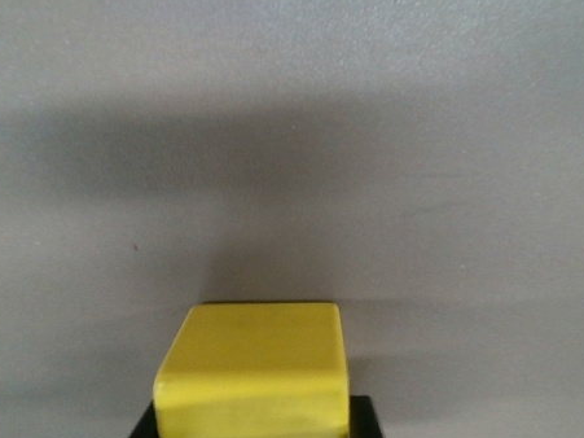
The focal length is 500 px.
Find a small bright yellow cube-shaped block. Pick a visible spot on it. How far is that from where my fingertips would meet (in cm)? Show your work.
Where the fingertips would meet: pixel (261, 420), depth ≈ 16.4 cm
Small bright yellow cube-shaped block: pixel (253, 379), depth ≈ 12.7 cm
Forward = object depth − fingertip depth = 12.7 − 16.4 = -3.7 cm
Right of the fingertips ≈ 0.0 cm
Down from the fingertips ≈ -2.4 cm
Distance = √(forward² + right² + down²) = √((-3.7)² + 0.0² + (-2.4)²) = 4.4 cm
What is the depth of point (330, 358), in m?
0.133
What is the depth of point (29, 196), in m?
0.158
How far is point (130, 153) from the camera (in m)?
0.153
